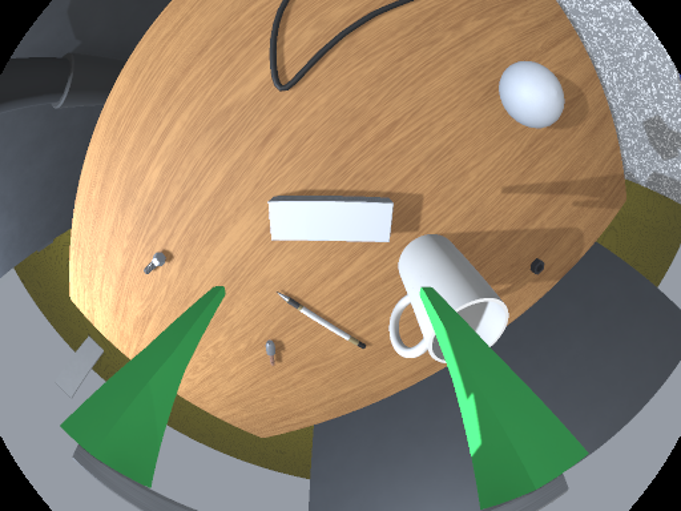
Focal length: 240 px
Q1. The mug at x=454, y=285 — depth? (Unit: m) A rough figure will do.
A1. 0.16

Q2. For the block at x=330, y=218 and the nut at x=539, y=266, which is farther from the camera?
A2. nut

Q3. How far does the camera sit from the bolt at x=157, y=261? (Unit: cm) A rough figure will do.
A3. 23

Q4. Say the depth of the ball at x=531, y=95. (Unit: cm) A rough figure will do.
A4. 12

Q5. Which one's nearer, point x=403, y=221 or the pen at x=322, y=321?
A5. point x=403, y=221

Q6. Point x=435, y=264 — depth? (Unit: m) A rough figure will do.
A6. 0.19

